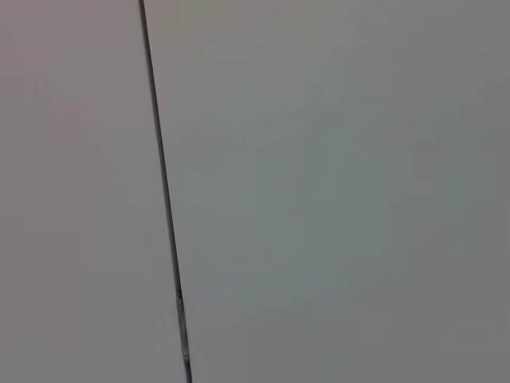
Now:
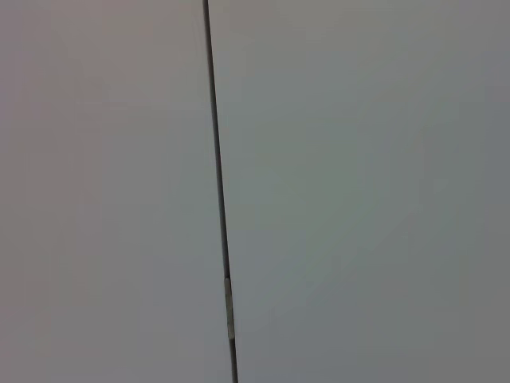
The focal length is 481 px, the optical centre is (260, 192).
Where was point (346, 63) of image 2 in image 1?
[287, 80]
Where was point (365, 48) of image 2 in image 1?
[305, 65]
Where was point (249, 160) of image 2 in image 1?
[196, 179]
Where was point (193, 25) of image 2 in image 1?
[133, 46]
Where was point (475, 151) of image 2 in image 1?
[415, 161]
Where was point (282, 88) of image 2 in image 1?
[226, 107]
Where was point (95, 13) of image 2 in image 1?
[33, 36]
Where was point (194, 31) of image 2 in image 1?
[135, 52]
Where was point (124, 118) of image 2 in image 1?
[67, 142]
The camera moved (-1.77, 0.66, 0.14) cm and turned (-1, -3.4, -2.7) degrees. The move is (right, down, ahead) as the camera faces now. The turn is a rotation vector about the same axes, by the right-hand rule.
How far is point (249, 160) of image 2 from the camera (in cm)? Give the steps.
In image 1: (196, 179)
Lens distortion: small
With the camera's turn undone = (196, 179) rotated by (1, 3.4, 2.7) degrees = (226, 168)
Parallax in x = 226 − 249 = -23 px
Pixels from centre = 226 − 260 = -34 px
Depth = (focal length × move right − pixels from centre × move ahead) ÷ parallax = (481 × (-1.77) − (-34) × 0.14) ÷ (-23) = (-851.37 − (-4.76)) ÷ (-23) = -846.61 ÷ (-23) = 36.8 cm
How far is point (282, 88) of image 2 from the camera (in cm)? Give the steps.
In image 1: (226, 107)
Lens distortion: small
With the camera's turn undone = (226, 107) rotated by (1, 3.4, 2.7) degrees = (259, 98)
Parallax in x = 259 − 282 = -23 px
Pixels from centre = 259 − 260 = -1 px
Depth = (focal length × move right − pixels from centre × move ahead) ÷ parallax = (481 × (-1.77) − (-1) × 0.14) ÷ (-23) = (-851.37 − (-0.14)) ÷ (-23) = -851.23 ÷ (-23) = 37.0 cm
